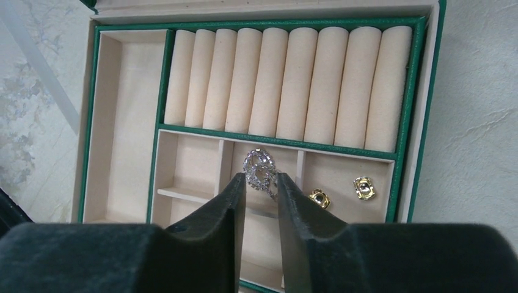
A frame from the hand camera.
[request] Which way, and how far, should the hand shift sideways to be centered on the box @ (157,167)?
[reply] 6.9 centimetres to the left.
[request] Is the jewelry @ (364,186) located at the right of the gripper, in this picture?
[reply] Yes.
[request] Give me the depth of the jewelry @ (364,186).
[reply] 14.5 centimetres.
